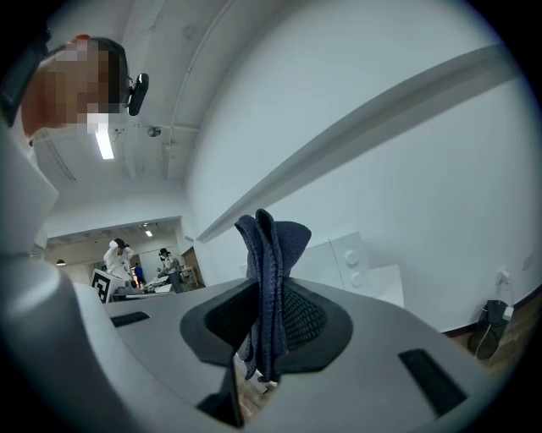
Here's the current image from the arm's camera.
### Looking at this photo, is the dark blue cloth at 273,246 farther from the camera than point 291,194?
no

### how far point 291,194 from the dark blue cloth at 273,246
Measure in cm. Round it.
86

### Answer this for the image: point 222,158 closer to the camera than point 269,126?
no

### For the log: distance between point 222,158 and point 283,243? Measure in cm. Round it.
144

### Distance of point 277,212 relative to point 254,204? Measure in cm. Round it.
30

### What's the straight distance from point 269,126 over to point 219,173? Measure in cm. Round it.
84

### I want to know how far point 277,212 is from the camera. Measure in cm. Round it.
105

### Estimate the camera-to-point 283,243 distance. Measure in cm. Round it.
11

